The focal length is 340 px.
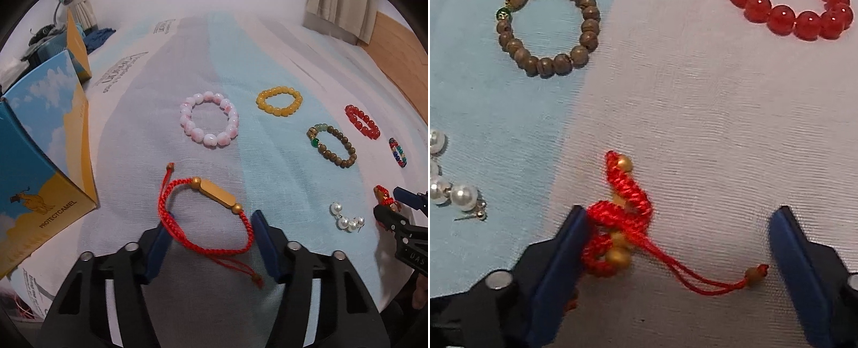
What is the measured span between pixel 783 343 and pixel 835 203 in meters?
0.057

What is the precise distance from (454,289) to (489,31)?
0.125 metres

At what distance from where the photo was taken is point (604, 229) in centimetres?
11.7

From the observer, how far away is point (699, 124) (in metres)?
0.133

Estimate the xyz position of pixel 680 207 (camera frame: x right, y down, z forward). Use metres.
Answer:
(0.013, 0.012, 0.122)

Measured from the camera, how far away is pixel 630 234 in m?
0.114

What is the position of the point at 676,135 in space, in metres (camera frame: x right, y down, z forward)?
(0.013, -0.015, 0.131)

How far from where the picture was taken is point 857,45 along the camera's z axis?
5.65 inches

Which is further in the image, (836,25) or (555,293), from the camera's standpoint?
(836,25)

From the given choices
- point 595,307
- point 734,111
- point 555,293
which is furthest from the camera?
point 734,111

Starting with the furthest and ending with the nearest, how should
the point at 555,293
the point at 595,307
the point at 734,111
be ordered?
1. the point at 734,111
2. the point at 595,307
3. the point at 555,293

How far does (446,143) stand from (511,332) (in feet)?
0.333

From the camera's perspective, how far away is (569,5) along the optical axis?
0.518 ft

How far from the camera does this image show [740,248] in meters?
0.115

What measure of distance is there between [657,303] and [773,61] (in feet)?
0.370

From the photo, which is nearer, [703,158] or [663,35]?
[703,158]

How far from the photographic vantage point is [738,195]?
0.400ft

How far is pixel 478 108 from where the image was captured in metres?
0.141

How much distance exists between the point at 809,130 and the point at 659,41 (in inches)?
3.03

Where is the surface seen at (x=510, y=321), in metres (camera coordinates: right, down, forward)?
(-0.032, 0.035, 0.071)

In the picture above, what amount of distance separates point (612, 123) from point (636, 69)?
0.027 m

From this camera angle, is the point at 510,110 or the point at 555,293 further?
the point at 510,110

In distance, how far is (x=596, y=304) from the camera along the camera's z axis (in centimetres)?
11.1
